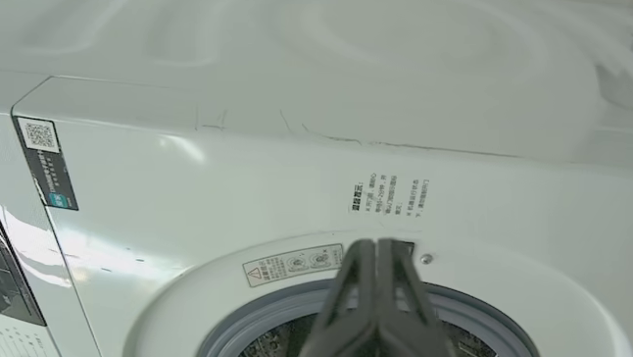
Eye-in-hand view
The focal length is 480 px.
### checking depth order, the spot at (231,172) or the spot at (282,284) nearer the camera?
The spot at (231,172) is closer.

### From where this photo was taken, how far away is the spot at (629,1) (m)?
It's 0.768 meters away.

### Estimate the extra distance from the camera to the spot at (522,344) compared with the spot at (322,102). [m]
Just about 0.068 meters.

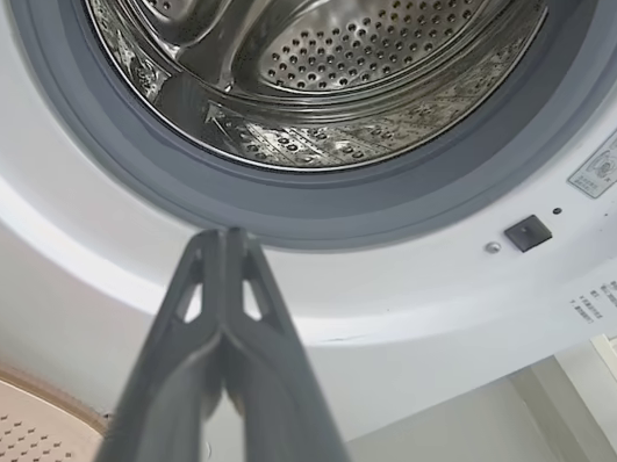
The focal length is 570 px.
### checking depth order, the spot at (343,125) or the spot at (12,296) nearer the camera?
The spot at (12,296) is closer.

### From where this photo was taken, how far away is the spot at (368,239) (m)?
It's 0.389 meters away.

### Estimate the extra distance from the camera to the spot at (256,122) compared with the spot at (456,383). [m]
Just about 0.266 meters.

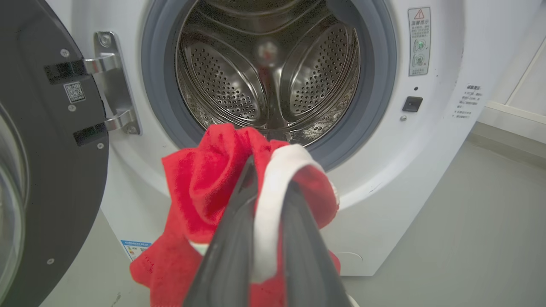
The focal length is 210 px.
### checking depth order, the spot at (394,125) or the spot at (449,253) nearer the camera?
The spot at (394,125) is closer.

### From where this photo was taken, how far away is the spot at (448,61) (m)?
It's 0.251 meters away.

### Estimate the extra distance from the camera to the spot at (450,190) compared with the spot at (423,150). [m]
Just about 0.543 meters.

